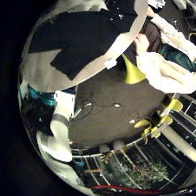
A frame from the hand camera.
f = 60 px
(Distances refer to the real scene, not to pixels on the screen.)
### Point x=146, y=104 to point x=155, y=108, how far?
0.8 meters.

### How far off is point x=87, y=58 from point x=155, y=125?
2.8 meters.

### What is the distance between point x=118, y=91 and point x=101, y=63, measured point to point?
1.0 meters.

### Which is nearer to us in this shot, point x=101, y=63 or point x=155, y=108?
Point x=101, y=63.

### I'm trying to tell which is farther from the camera, point x=87, y=58 or point x=118, y=91.
Point x=118, y=91.

